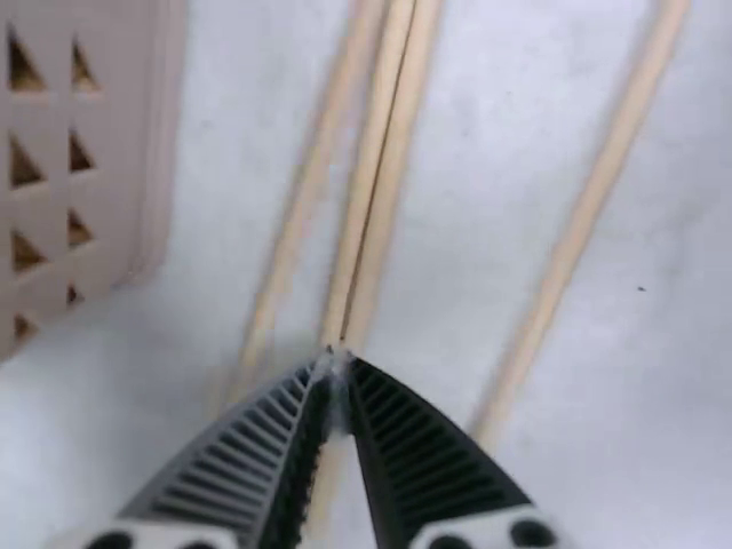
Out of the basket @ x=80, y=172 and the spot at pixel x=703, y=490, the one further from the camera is the spot at pixel x=703, y=490.
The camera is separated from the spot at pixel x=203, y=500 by 8 cm.
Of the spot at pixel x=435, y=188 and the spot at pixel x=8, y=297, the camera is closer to the spot at pixel x=8, y=297.
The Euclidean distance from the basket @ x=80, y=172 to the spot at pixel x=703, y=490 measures 19 cm.
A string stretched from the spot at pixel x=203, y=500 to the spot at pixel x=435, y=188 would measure 9 cm.
